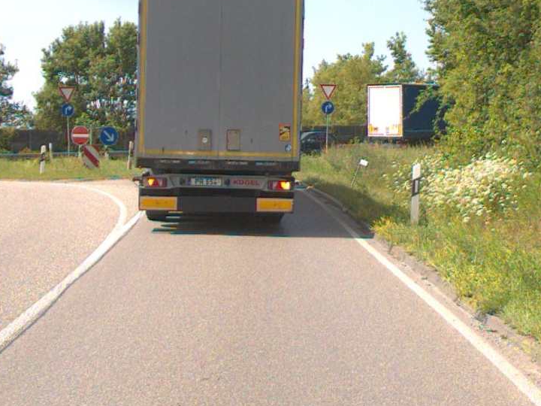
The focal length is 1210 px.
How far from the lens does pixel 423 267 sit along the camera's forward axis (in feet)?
45.4

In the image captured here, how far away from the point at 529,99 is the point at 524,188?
507 cm

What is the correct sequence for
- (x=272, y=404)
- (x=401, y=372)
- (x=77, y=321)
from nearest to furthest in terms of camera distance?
(x=272, y=404) → (x=401, y=372) → (x=77, y=321)

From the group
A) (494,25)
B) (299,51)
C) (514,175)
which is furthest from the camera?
(494,25)

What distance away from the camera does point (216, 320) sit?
1039 cm

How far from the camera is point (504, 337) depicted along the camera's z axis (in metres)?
9.50

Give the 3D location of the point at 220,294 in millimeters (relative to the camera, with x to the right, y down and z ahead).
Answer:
(-483, 843, 11849)

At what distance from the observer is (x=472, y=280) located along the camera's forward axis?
1159 cm

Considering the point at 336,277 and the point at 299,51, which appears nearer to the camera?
the point at 336,277

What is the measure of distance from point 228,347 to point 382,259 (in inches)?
270

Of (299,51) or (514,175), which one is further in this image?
(514,175)

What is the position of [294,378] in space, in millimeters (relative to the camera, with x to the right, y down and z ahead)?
(159, 1081, 7902)

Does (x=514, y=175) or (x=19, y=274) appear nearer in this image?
(x=19, y=274)

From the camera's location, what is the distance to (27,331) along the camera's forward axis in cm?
966

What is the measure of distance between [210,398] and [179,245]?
9.96 meters

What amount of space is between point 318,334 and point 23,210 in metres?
15.8

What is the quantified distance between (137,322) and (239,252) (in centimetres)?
608

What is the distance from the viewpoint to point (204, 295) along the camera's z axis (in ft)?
39.5

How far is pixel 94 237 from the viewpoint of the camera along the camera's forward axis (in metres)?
18.1

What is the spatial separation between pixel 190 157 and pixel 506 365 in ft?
34.7

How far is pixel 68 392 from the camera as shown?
751 centimetres

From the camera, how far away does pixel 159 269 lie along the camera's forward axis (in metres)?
14.2

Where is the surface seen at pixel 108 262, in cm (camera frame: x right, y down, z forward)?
(-194, 68, 1476)
